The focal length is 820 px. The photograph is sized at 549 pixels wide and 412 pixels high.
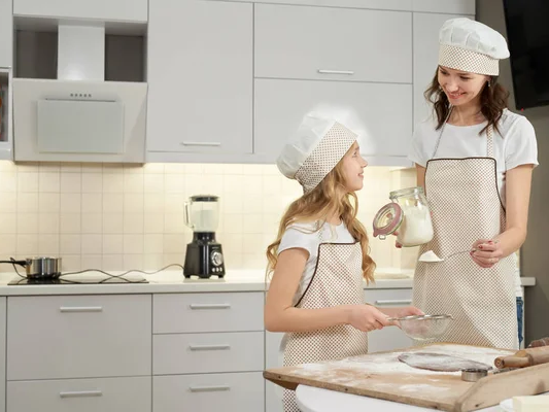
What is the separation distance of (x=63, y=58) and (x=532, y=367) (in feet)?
9.46

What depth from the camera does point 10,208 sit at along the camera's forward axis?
3887 millimetres

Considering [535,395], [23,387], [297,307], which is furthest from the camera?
[23,387]

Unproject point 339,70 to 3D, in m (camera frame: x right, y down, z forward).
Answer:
(0.31, -0.64, 3.85)

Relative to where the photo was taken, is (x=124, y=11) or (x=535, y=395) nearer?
(x=535, y=395)

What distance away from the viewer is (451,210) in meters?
2.32

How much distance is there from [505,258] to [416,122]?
1729mm

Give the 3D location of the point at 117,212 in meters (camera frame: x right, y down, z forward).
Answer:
(-0.76, 0.03, 3.98)

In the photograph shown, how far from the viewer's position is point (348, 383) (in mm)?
1471

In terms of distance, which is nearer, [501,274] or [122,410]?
[501,274]

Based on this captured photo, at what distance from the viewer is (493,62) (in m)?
2.29

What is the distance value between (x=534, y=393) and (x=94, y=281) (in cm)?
250

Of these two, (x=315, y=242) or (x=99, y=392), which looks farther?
(x=99, y=392)

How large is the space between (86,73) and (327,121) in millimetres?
2014

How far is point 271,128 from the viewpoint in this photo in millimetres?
3768

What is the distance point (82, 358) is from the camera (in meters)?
3.37

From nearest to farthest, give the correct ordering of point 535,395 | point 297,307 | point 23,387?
point 535,395 → point 297,307 → point 23,387

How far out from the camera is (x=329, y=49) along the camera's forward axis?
3.85 m

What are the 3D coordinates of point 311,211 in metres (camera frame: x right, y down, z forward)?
(0.09, 0.01, 2.07)

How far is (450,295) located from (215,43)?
6.28ft

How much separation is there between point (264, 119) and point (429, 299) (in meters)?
1.65

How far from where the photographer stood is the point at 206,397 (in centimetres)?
346

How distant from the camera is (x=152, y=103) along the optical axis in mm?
3683
